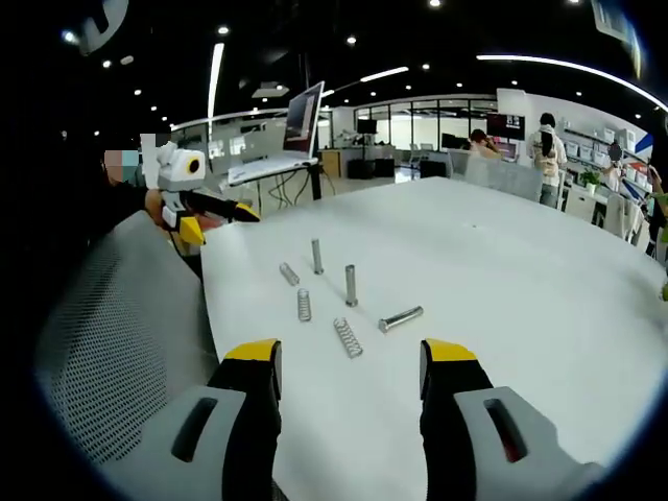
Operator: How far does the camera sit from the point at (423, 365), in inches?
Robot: 3.5
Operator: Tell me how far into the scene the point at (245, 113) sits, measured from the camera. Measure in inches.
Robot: 175.9
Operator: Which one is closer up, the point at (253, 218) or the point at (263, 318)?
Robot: point at (263, 318)
